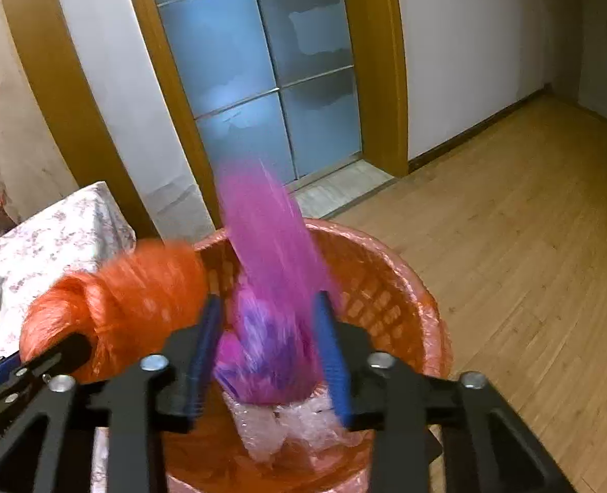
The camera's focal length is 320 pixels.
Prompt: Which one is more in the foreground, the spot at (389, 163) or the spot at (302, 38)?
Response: The spot at (302, 38).

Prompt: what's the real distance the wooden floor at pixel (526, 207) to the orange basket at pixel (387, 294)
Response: 151.6 centimeters.

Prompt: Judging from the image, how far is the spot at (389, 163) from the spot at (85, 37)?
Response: 148.9 centimeters.

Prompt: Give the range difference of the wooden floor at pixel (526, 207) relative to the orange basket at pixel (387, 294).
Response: 104.3 centimeters.

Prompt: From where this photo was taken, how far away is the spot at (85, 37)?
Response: 56.1 centimeters.

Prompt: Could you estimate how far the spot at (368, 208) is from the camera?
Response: 149.2 centimeters.

